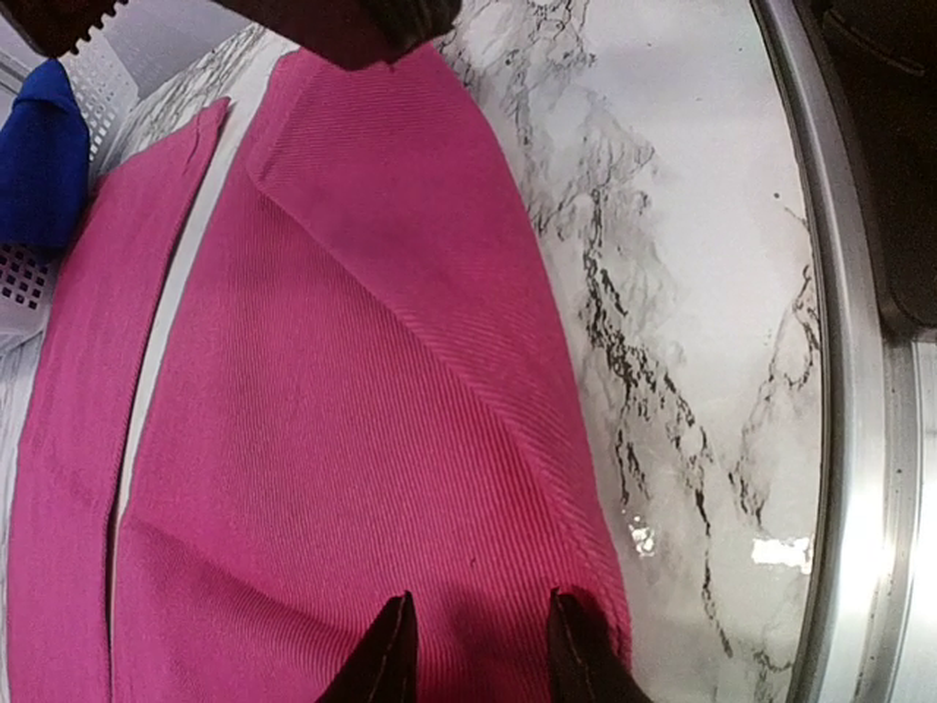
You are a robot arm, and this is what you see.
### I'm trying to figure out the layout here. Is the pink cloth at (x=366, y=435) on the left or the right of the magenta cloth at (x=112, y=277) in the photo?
right

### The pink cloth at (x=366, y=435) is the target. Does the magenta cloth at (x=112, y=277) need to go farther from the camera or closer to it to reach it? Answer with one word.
closer

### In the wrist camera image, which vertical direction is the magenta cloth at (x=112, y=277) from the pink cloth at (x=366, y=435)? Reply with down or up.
up

